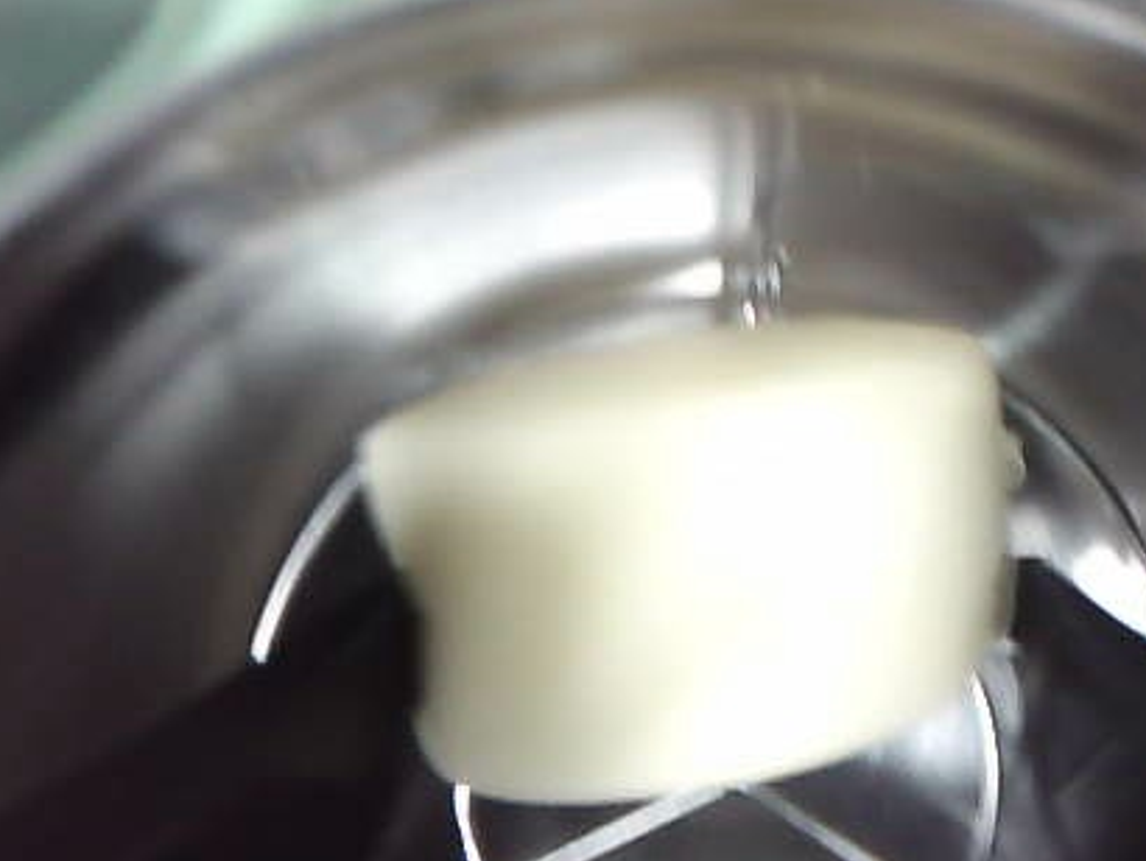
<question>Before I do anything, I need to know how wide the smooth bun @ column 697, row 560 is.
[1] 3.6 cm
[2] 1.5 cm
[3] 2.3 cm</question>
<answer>1</answer>
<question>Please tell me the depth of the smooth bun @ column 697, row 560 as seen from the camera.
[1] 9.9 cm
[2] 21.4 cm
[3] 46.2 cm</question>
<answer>1</answer>
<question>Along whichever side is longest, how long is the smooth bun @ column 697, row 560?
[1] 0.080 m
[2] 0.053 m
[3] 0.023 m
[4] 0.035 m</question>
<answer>2</answer>
